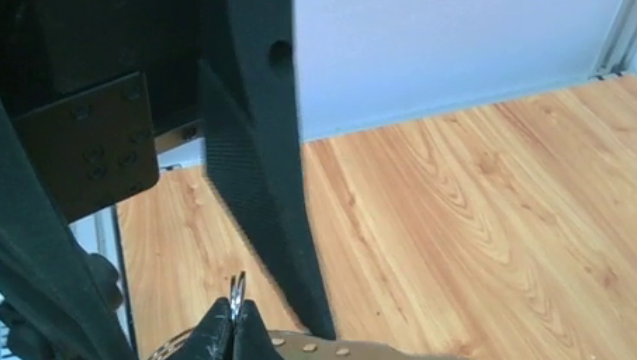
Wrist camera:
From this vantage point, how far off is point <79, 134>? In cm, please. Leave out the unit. 16.1
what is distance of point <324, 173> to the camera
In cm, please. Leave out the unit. 72.0
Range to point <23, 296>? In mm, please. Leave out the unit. 165
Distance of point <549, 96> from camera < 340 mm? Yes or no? no
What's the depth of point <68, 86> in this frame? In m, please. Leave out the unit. 0.148
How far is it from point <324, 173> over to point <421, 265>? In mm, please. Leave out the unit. 166
